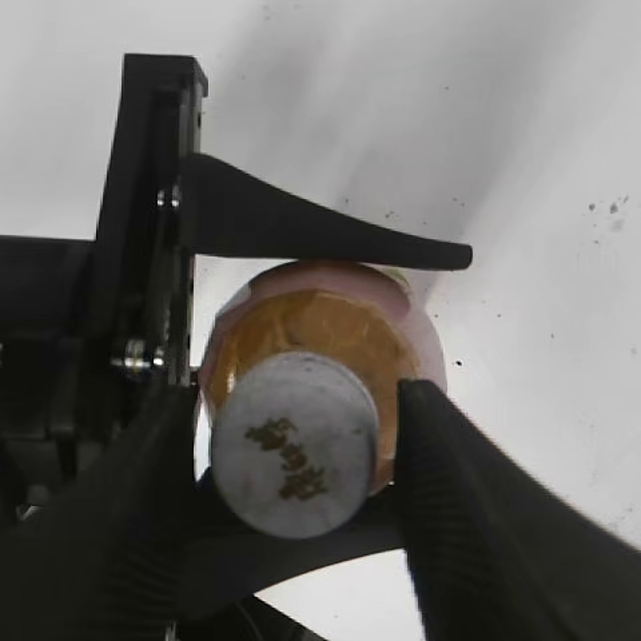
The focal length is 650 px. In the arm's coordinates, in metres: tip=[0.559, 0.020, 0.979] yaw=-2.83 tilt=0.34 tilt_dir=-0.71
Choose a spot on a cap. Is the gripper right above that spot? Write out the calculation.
Cap: pixel (293, 448)
Where the gripper would land: (296, 433)
Gap right in the picture ≈ 0.002 m
Gap up in the picture ≈ 0.003 m
Picture right, in the arm's axes = (cos(yaw), sin(yaw)) = (cos(-2.83), sin(-2.83)) = (-0.952, -0.307)
Picture up, in the arm's axes = (-sin(yaw), cos(yaw)) = (0.307, -0.952)
Move = gap right * picture right + gap up * picture up = 0.002 * (-0.952, -0.307) + 0.003 * (0.307, -0.952) = (-0.001, -0.003) m
Target = tip + move = (0.559, 0.020) + (-0.001, -0.003) = (0.558, 0.017) m
Length of the move = sqrt((-0.001)^2 + (-0.003)^2) = 0.003 m
Lined up (within 0.02 m)? 0.003 < 0.02, so yes
